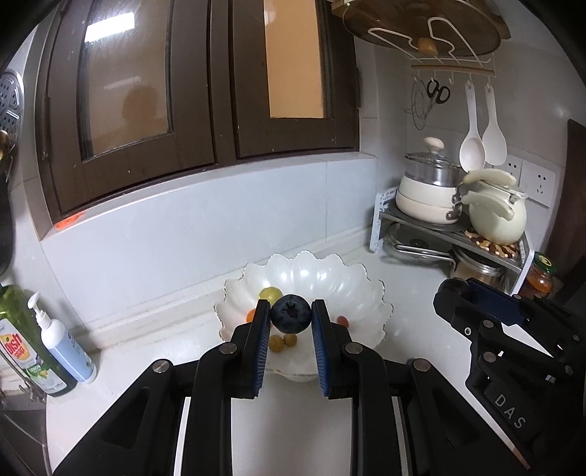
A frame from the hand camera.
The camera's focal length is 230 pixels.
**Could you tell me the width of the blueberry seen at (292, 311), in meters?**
0.02 meters

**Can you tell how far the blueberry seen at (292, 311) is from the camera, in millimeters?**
116 millimeters

